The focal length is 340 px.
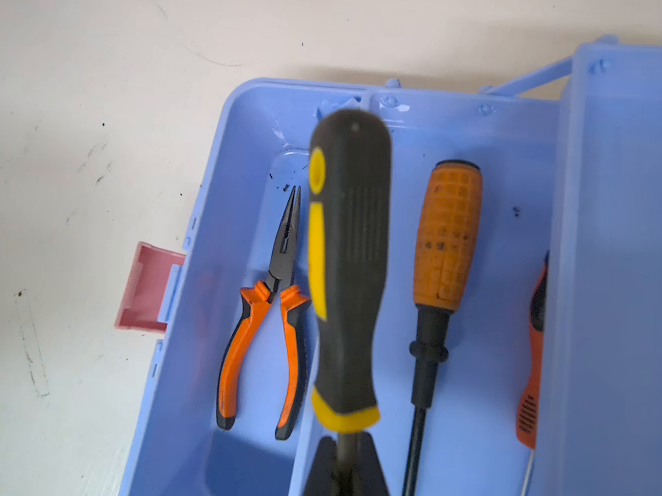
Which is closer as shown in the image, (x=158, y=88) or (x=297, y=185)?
(x=297, y=185)

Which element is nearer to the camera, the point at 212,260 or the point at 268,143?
the point at 212,260

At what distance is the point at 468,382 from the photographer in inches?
6.05

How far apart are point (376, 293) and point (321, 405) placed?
27mm

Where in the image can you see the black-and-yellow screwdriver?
[348,258]

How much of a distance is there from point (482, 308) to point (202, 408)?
18.9 cm

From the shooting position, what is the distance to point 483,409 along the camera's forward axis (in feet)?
0.49

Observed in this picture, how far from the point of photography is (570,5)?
0.28 m

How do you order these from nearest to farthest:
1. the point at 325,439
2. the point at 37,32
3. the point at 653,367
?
the point at 325,439 < the point at 653,367 < the point at 37,32

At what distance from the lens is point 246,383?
0.805 ft

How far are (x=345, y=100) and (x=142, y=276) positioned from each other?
0.514ft

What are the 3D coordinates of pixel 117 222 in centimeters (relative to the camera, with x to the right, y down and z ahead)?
(-18.4, -2.0, 30.3)

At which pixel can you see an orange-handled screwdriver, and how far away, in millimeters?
[449, 238], 152 millimeters

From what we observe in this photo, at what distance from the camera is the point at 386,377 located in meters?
0.16

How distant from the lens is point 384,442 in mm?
153

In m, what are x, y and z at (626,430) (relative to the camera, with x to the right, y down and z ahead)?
(0.102, 0.059, 0.112)

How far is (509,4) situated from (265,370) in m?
0.34

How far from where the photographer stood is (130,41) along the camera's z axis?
1.154 ft

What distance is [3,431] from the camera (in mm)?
276
